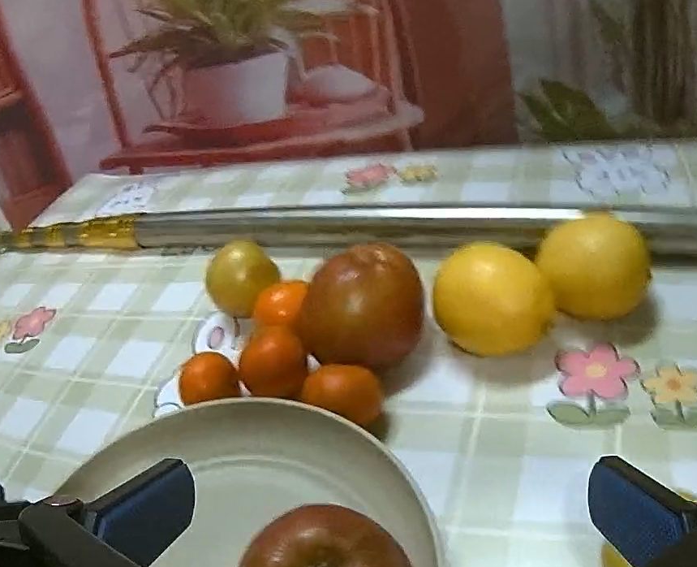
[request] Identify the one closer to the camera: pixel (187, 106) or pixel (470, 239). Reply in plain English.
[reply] Pretty sure it's pixel (470, 239).
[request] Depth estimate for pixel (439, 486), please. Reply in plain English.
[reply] Pixel (439, 486) sits about 10.0 in away.
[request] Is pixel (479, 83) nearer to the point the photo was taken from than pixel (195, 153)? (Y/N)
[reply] Y
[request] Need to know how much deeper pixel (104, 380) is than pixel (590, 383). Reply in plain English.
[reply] The gap is 3.8 in.
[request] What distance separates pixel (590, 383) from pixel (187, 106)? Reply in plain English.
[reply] The distance is about 26.0 in.
